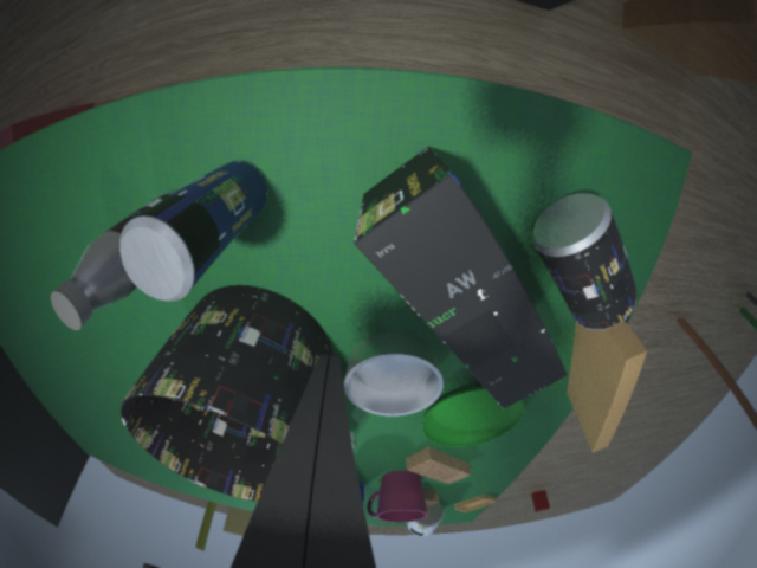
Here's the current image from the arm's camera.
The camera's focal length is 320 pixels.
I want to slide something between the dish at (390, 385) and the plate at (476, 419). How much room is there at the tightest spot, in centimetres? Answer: 2.6
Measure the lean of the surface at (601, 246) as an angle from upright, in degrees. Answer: 81
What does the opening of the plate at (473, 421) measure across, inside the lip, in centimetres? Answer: 14.2
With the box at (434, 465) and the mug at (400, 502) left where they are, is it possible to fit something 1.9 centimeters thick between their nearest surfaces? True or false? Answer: true
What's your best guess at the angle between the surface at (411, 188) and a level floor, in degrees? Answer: 90
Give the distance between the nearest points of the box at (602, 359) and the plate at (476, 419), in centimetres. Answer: 7.5
